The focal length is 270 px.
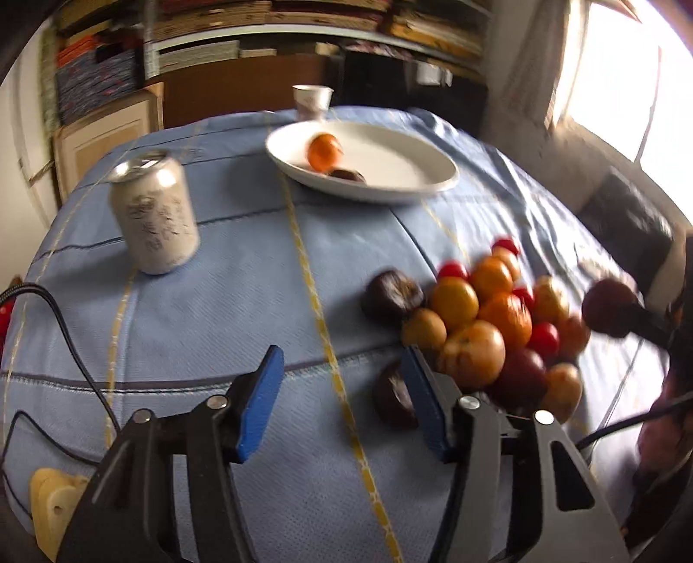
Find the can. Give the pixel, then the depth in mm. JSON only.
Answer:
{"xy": [153, 212], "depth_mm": 144}

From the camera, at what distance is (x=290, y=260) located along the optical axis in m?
0.211

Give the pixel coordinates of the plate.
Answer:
[415, 182]

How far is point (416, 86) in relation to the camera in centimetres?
107.5

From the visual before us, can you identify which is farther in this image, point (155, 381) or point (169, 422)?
point (155, 381)

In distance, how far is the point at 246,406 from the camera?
0.241 ft

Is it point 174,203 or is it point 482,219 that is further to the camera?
point 482,219

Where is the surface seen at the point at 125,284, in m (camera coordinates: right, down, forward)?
(-0.187, -0.001, 0.172)

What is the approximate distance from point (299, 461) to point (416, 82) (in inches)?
61.06

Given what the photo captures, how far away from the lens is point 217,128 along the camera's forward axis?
0.437 m

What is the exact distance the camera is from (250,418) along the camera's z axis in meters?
0.072

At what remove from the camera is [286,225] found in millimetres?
239

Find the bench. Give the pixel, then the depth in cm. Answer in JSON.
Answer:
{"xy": [243, 312], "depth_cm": 17.5}

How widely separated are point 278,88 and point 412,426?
135.0cm

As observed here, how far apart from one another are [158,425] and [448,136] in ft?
2.295

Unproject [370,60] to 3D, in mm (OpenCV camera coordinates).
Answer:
(132, -1073, 930)

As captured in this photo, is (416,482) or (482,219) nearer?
(416,482)

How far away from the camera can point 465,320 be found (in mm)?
164

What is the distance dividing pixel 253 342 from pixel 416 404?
11.0cm

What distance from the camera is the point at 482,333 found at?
0.142 metres
